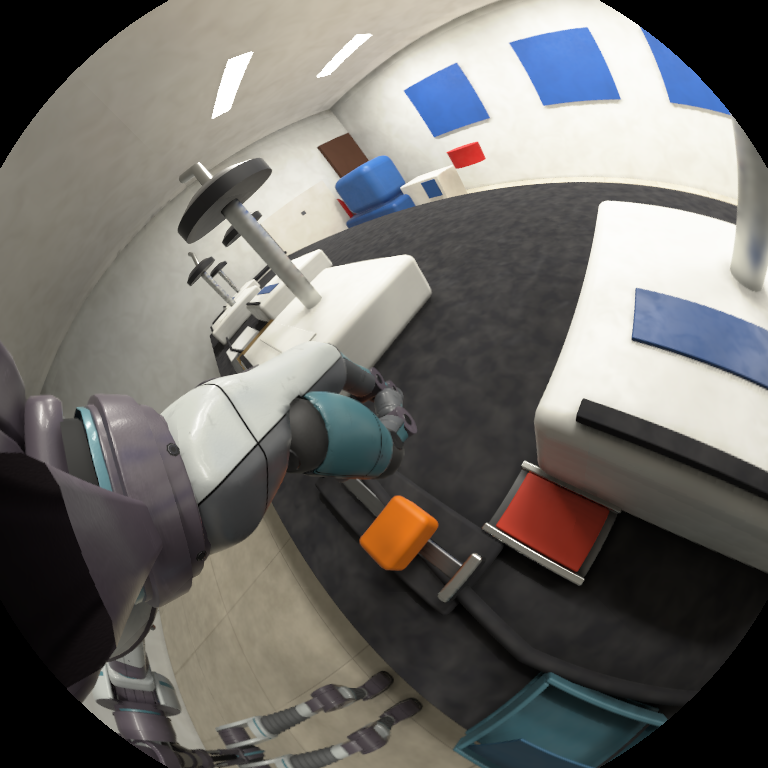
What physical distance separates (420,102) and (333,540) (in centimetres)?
583.7

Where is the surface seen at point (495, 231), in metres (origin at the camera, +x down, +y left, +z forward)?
(-0.558, -0.408, 0.801)

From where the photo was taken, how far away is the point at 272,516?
1717 mm

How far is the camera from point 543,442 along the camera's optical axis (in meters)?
0.23

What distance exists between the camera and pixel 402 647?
0.25 m

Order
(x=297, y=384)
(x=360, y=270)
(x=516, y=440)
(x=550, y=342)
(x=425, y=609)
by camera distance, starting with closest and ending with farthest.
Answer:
(x=297, y=384), (x=425, y=609), (x=516, y=440), (x=550, y=342), (x=360, y=270)

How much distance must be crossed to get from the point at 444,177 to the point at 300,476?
4.42m

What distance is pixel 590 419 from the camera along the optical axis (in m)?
0.17

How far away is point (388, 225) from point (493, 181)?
394.9 cm

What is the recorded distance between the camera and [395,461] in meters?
0.14

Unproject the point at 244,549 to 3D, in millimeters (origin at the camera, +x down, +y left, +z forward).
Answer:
(1334, 1125, 1642)

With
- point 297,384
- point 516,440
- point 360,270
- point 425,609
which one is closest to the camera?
point 297,384

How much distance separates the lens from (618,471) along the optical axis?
16.3 centimetres

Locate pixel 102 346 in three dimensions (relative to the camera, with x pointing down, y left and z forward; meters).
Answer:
(-0.643, 4.826, 2.662)

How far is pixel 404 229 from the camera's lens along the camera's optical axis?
4.302ft

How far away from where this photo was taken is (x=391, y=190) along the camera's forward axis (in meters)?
3.72

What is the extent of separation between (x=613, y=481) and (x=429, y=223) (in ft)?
4.46

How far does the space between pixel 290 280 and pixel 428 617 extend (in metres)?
0.83

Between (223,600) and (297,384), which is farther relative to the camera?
(223,600)

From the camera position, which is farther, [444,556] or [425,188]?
[425,188]

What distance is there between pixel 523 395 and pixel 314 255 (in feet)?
4.75

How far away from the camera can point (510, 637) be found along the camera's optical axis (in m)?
0.18
